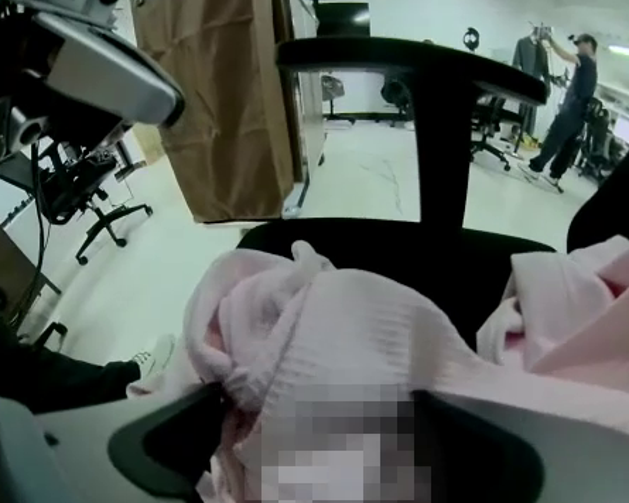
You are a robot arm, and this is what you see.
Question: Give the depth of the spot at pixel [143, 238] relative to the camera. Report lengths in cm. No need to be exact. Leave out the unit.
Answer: 124

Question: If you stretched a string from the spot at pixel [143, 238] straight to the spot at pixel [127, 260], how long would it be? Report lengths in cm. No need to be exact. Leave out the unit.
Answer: 21

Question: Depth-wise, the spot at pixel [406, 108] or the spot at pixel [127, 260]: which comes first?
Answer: spot at pixel [127, 260]

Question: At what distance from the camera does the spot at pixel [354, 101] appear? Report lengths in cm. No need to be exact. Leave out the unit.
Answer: 307

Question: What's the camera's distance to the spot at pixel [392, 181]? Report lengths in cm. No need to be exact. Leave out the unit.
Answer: 143

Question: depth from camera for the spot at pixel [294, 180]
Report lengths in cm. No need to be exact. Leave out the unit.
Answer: 102

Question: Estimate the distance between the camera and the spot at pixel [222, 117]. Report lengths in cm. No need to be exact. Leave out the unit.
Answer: 56

